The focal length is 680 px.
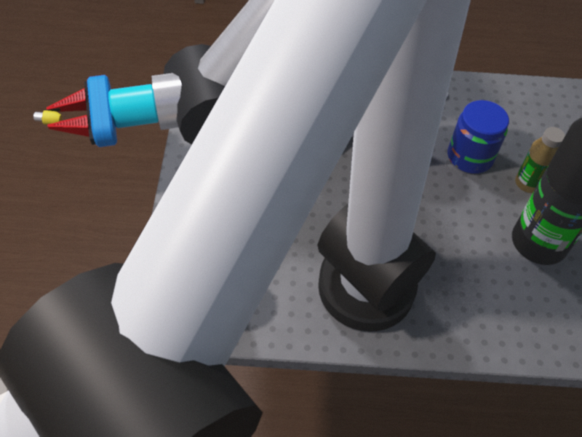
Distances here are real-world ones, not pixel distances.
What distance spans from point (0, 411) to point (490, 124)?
33.09 inches

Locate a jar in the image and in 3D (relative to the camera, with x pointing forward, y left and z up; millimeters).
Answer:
[478,136], at (1043, -289, 126)

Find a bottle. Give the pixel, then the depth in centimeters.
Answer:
(538,159), 103.5 centimeters

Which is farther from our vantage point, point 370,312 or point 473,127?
point 473,127

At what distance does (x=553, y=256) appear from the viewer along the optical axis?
1.002 meters

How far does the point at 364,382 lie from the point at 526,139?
846 mm

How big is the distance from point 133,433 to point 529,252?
2.641 feet

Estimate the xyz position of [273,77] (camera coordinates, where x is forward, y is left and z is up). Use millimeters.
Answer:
(377, 10, 78)

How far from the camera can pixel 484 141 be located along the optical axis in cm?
104.7

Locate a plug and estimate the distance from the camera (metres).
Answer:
(47, 117), 0.933 metres

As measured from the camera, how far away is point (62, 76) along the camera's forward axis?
2.339 metres

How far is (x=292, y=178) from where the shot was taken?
14.88 inches

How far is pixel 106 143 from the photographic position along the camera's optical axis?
3.054 ft

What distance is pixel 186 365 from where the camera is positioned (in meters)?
0.366

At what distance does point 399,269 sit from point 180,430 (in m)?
0.532

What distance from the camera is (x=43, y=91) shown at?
229.5 centimetres

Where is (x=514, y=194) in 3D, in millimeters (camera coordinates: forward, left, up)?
(1095, -362, 39)

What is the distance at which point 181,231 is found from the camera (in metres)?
0.371

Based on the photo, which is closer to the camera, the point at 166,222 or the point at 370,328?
the point at 166,222

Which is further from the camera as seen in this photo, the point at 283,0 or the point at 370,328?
the point at 370,328
